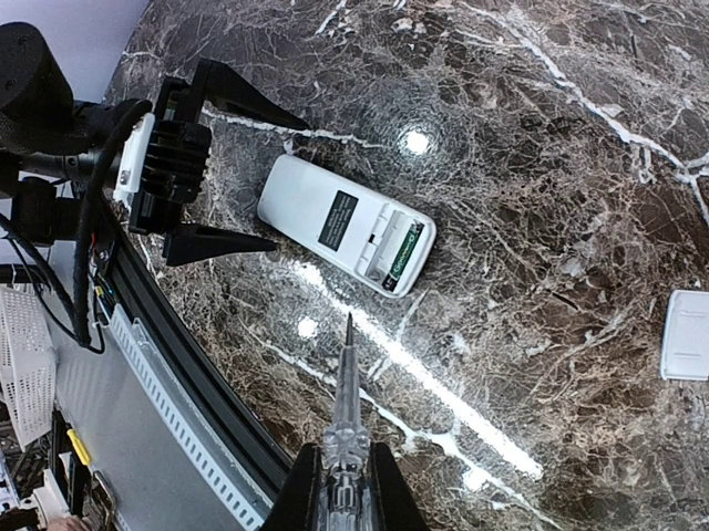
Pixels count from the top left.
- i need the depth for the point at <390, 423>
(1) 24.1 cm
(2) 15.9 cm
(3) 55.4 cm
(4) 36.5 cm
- (1)
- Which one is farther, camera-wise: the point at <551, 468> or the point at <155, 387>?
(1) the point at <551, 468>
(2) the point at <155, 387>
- (2)
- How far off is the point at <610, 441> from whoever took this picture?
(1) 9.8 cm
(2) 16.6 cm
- (2)
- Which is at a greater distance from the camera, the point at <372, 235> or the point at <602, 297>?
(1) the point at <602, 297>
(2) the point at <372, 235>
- (2)
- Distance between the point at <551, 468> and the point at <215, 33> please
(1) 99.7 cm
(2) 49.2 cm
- (2)
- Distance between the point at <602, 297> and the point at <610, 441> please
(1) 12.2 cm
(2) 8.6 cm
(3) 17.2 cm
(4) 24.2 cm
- (2)
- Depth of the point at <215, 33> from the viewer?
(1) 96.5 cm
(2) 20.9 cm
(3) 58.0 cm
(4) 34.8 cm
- (4)
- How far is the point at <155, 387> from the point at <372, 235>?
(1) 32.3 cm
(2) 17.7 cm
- (1)
